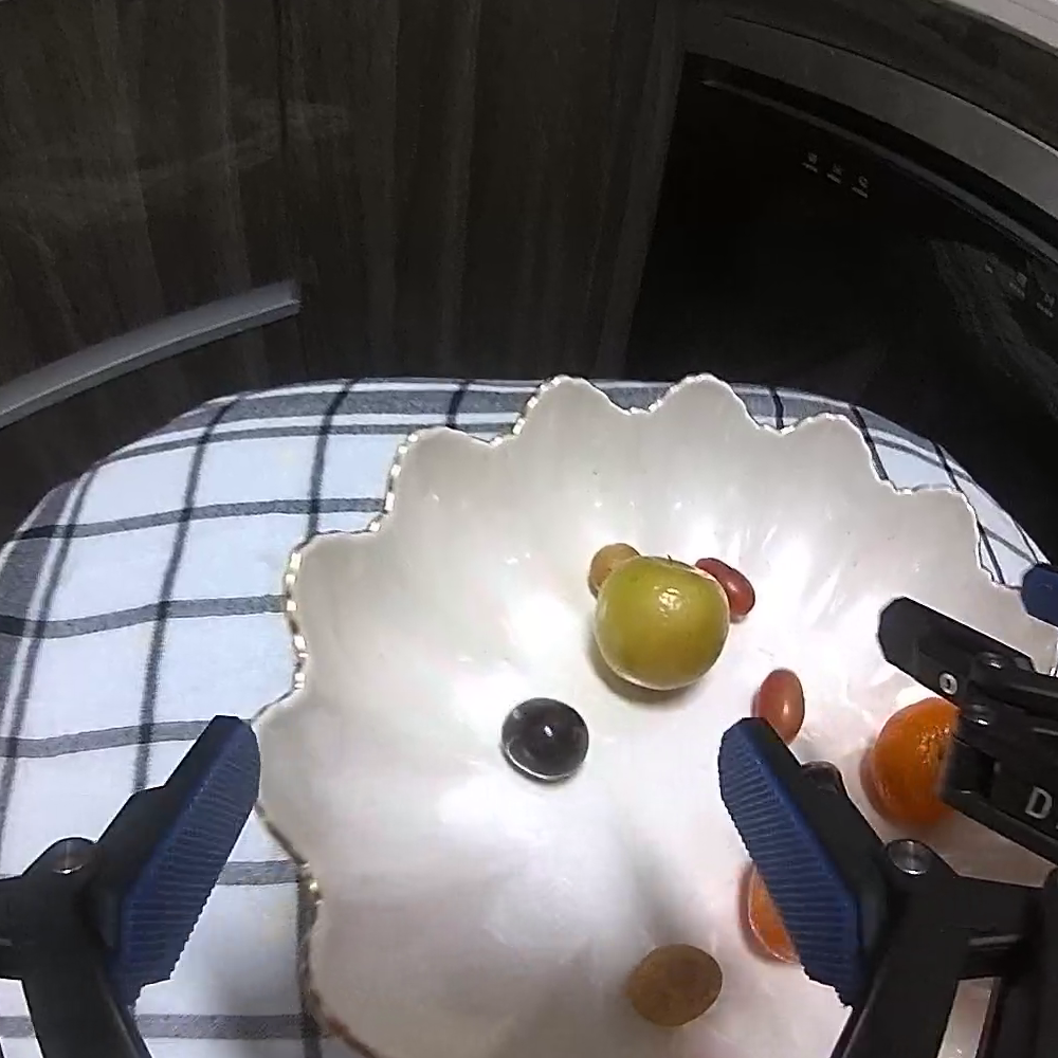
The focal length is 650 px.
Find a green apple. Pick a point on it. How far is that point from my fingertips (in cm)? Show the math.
Where the fingertips would meet: at (487, 718), depth ≈ 13.1 cm
Green apple: at (659, 620), depth ≈ 20.2 cm
Ahead = object depth - fingertip depth = 20.2 - 13.1 = 7.1 cm
Right of the fingertips ≈ 5.5 cm
Down from the fingertips ≈ -1.2 cm
Distance = √(ahead² + right² + down²) = √(7.1² + 5.5² + (-1.2)²) = 9.1 cm
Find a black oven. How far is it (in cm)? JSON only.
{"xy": [919, 274], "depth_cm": 42.0}
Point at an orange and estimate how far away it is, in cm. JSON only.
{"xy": [914, 761], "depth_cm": 18.0}
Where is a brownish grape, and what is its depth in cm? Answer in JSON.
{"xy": [673, 984], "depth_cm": 14.5}
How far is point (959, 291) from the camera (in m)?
0.394
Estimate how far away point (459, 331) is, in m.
0.681
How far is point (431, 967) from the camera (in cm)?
14.5
